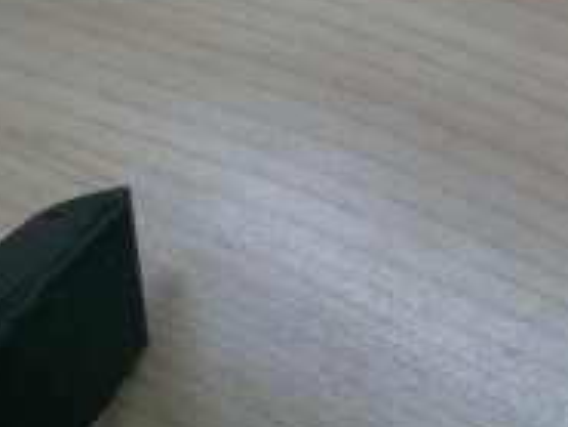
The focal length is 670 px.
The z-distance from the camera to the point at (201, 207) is 11 cm.
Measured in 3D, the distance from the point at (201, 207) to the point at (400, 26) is 5 cm.
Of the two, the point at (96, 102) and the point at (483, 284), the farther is the point at (96, 102).
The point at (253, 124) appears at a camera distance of 11 cm.
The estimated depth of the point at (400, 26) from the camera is 12 cm.
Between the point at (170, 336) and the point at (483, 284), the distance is 5 cm.
